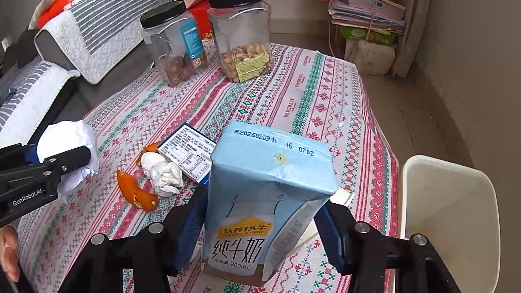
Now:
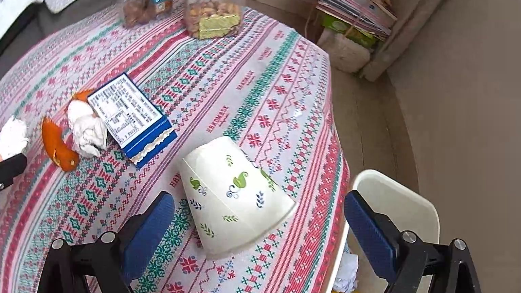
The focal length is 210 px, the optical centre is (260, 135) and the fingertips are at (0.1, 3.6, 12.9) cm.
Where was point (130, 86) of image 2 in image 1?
[193, 133]
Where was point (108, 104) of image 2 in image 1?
[177, 150]
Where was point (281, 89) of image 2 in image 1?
[321, 107]
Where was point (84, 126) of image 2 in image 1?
[161, 171]
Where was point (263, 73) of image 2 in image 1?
[302, 97]
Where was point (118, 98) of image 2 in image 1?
[185, 144]
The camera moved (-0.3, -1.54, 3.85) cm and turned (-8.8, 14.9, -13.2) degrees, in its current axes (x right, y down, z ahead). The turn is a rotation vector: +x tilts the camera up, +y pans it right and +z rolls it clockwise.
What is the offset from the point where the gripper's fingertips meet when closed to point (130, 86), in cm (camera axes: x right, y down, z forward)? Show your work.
In image 1: (193, 133)
Lens distortion: too large to triangulate
Depth ≈ 19.4 cm
Right of the camera ≈ -14.3 cm
Down from the camera ≈ -5.4 cm
Offset = (right, down, depth) − fingertips = (-14.3, -5.4, 19.4) − (0.1, 3.6, 12.9) = (-14.4, -9.0, 6.5) cm
Between the fingers? no
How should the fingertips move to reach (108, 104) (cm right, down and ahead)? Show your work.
In image 1: (177, 150)
Lens distortion: too large to triangulate
Depth ≈ 17.5 cm
Right of the camera ≈ -15.9 cm
Down from the camera ≈ -3.3 cm
Offset = (right, down, depth) − fingertips = (-15.9, -3.3, 17.5) − (0.1, 3.6, 12.9) = (-16.0, -6.9, 4.6) cm
Between the fingers? no
